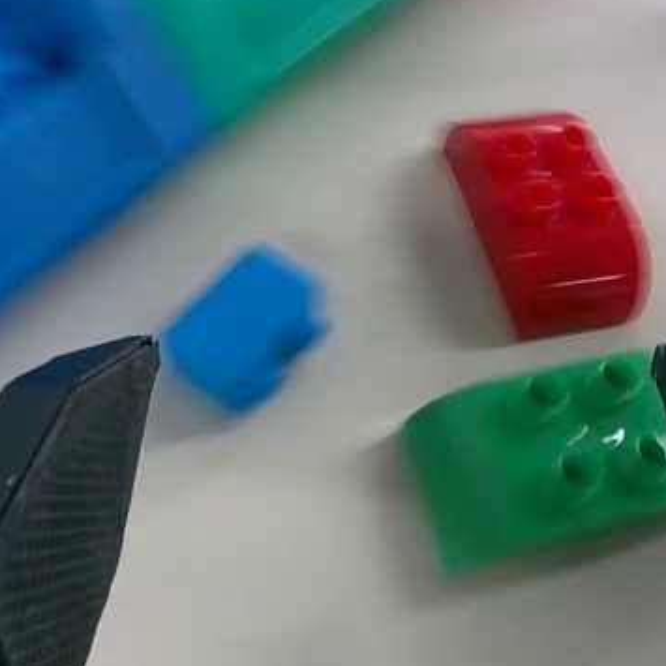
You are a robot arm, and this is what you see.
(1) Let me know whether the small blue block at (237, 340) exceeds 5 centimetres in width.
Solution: no
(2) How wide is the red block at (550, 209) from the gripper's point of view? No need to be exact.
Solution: 4 centimetres
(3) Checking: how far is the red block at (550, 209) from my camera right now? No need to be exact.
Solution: 17 centimetres
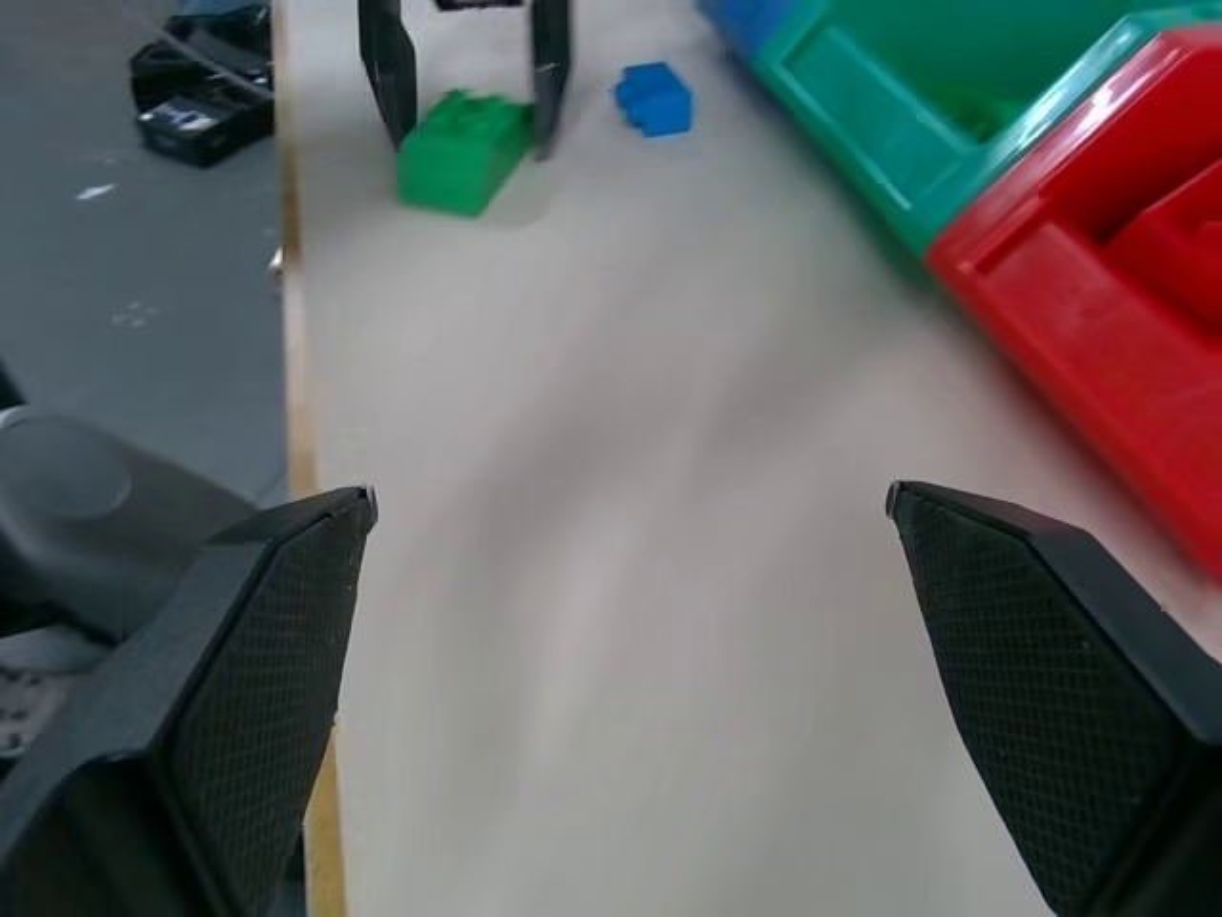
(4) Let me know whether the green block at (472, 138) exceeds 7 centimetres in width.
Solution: no
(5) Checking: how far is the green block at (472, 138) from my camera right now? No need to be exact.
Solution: 25 centimetres
